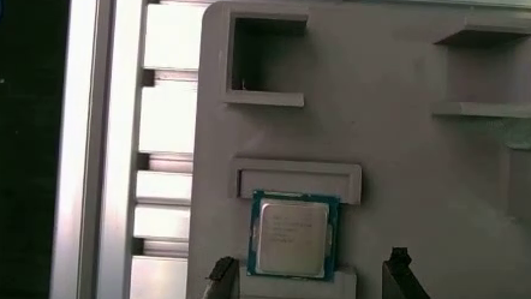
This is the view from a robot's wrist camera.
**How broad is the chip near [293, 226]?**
~3.7 centimetres

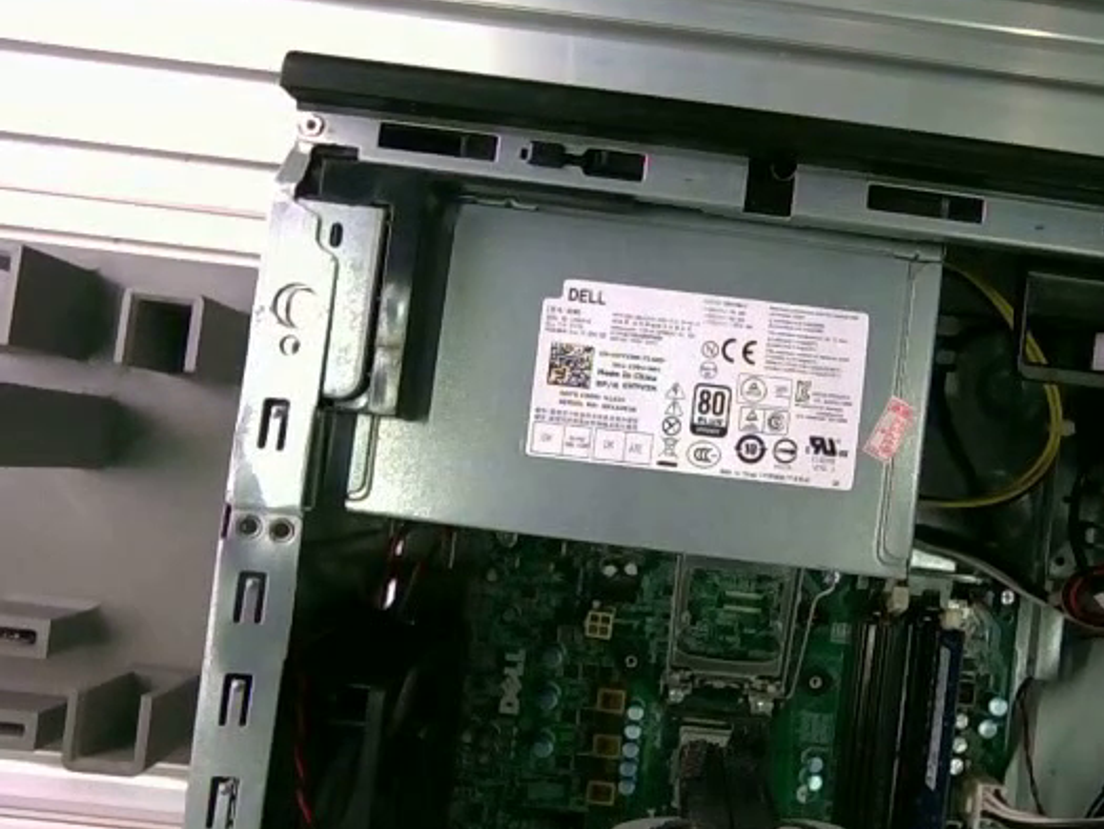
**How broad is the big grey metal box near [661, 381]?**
~7.8 centimetres

